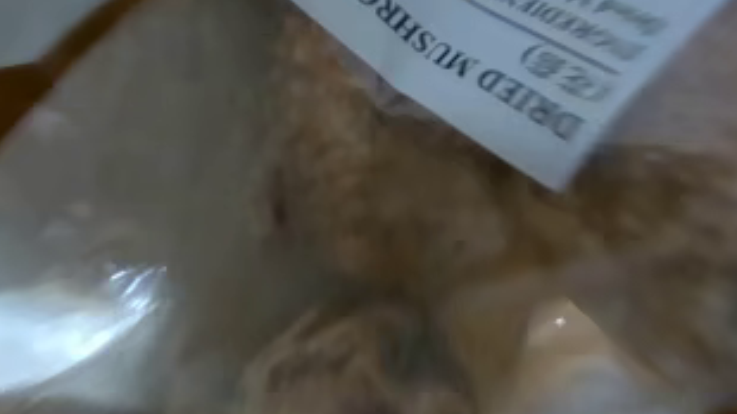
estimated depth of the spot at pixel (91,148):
0.093 m
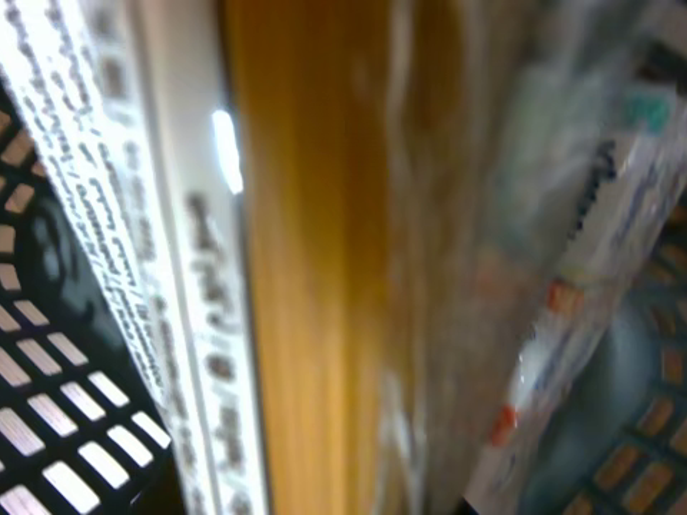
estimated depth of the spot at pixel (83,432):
0.224 m
